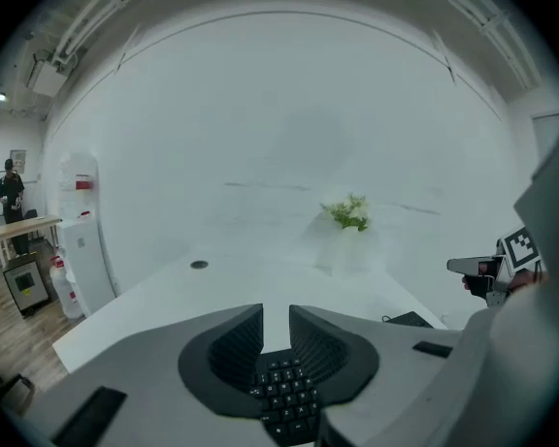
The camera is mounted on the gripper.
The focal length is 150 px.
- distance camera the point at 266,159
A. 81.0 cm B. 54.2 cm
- B.
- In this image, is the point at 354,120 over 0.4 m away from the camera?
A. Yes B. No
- A.
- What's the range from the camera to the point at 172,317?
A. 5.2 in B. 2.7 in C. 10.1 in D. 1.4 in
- C.
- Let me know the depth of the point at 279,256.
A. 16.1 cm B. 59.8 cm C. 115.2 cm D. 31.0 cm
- B.
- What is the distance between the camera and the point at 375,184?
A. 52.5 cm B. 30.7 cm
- A.
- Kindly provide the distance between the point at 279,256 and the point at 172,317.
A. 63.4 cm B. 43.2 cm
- B.
